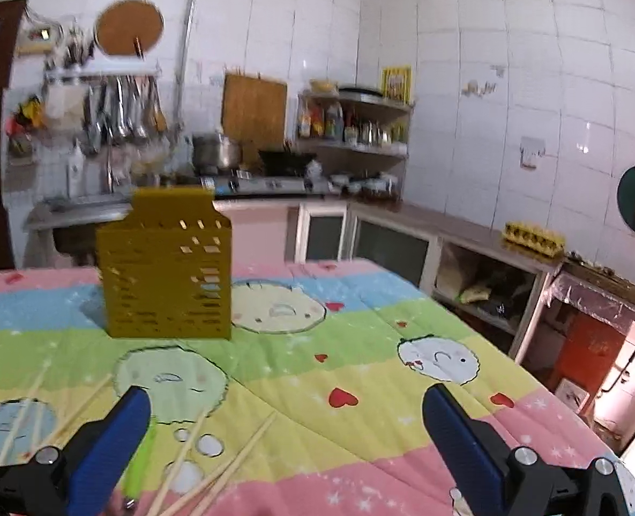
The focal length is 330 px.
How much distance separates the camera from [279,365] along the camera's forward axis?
321mm

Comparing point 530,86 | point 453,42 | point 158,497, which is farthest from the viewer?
point 453,42

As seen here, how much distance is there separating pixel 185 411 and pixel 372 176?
2146 millimetres

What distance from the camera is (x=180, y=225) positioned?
0.386 metres

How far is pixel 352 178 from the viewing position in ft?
7.332

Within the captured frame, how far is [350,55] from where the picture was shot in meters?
2.176

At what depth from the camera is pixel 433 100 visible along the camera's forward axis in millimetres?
1850

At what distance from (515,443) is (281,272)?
435 mm

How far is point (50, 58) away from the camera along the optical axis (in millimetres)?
943

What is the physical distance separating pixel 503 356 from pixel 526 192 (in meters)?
1.572

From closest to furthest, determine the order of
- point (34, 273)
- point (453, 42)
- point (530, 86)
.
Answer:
point (34, 273) < point (530, 86) < point (453, 42)

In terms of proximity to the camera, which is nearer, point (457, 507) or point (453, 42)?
point (457, 507)

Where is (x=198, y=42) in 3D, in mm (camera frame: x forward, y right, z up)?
(1456, -611, 1211)

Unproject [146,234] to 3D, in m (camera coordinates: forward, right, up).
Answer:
(0.308, -0.175, 0.027)

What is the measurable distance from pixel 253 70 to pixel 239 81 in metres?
0.132

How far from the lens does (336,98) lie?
193.6 cm

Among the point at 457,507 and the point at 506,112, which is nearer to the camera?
the point at 457,507

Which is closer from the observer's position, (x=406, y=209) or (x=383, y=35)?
(x=406, y=209)

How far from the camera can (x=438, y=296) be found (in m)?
1.465

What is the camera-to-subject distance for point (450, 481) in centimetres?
19.5

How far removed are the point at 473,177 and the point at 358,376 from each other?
179.5 cm

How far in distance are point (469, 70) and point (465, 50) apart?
0.479ft

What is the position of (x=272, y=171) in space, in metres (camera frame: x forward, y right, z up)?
(1.659, -0.225, 0.450)
